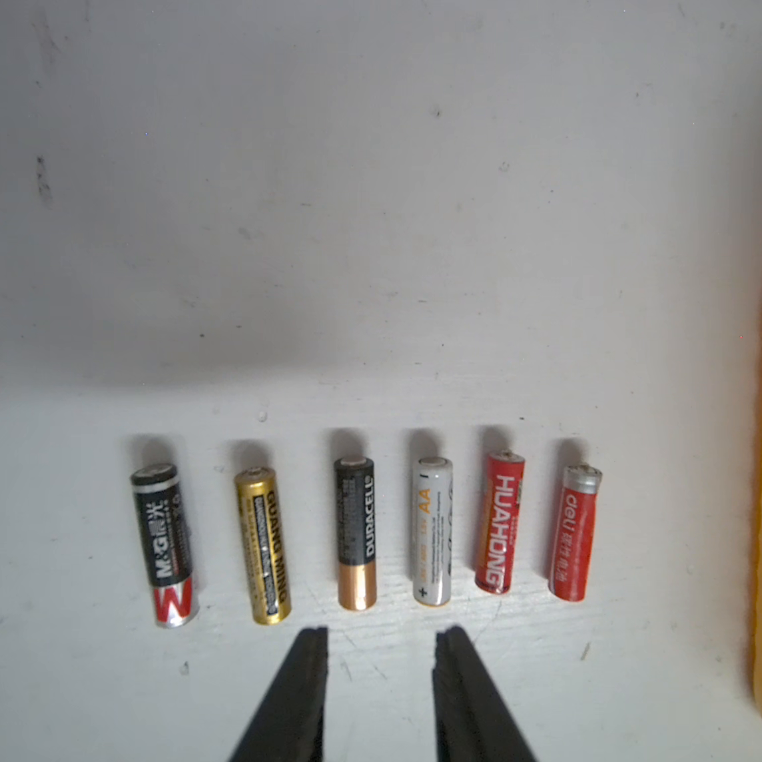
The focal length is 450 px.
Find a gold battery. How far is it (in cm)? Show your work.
Pixel: (255, 481)
Edge pixels: (253, 468), (273, 623)
Size in pixels = sqrt((273 - 253)^2 + (623 - 468)^2) = 156 px
True size: about 4.9 cm
Depth = focal length * true size / size in pixels = 450 * 4.9 / 156 = 14.1 cm
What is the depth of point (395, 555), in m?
0.166
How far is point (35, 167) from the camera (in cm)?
12.9
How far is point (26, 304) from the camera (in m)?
0.134
